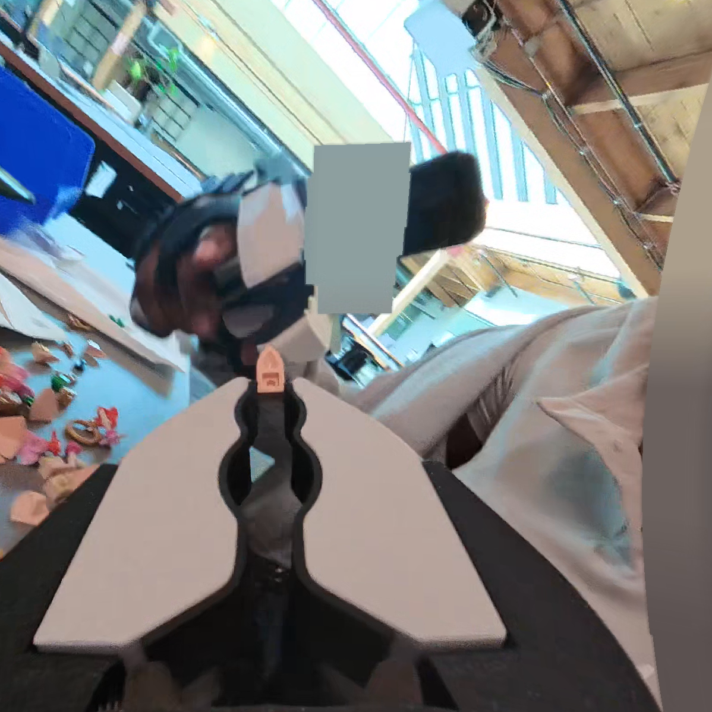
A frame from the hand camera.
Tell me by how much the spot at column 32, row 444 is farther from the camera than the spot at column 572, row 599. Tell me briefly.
It's 122 mm deeper.
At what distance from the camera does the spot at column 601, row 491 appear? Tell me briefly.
The depth is 266 mm.
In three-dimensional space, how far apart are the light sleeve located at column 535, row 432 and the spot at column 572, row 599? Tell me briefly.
It comes to 253 mm.
